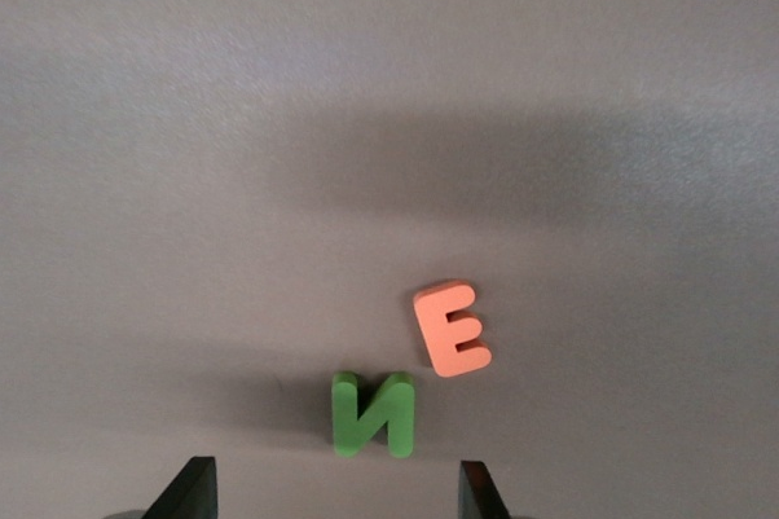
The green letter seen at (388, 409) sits 0.035 meters from the gripper's fingertips.
